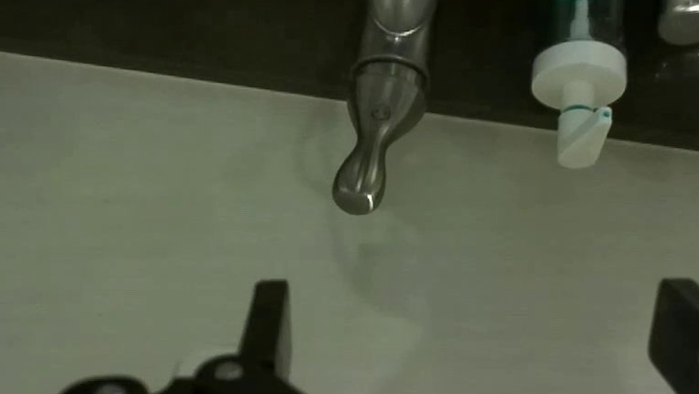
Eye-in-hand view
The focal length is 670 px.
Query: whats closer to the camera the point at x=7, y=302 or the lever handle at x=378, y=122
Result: The lever handle at x=378, y=122.
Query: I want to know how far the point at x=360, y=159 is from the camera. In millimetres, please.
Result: 360mm.
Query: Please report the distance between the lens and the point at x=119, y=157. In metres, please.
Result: 0.518m.
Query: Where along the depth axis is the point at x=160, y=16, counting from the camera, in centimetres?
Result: 52.5cm.
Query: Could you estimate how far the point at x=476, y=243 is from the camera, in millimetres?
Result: 500mm.
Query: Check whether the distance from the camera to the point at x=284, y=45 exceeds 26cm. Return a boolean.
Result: True
